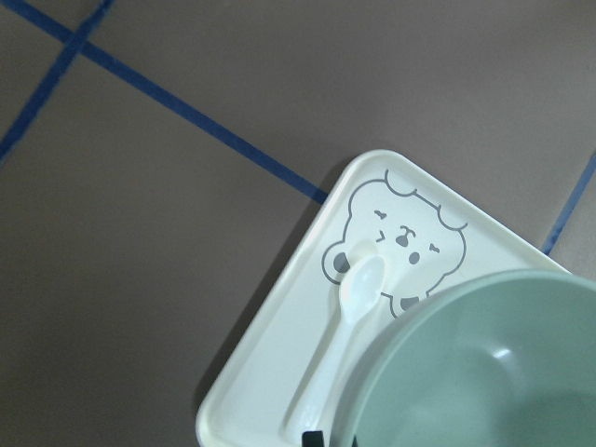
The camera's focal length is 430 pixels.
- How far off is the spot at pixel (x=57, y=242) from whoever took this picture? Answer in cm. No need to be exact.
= 30
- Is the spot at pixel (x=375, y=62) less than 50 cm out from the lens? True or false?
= true
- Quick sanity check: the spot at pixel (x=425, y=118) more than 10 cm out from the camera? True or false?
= true
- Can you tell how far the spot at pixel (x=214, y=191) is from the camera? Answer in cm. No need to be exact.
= 32
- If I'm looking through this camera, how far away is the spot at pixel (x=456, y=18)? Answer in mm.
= 347
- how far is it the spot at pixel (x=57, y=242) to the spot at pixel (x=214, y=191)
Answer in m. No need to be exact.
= 0.11
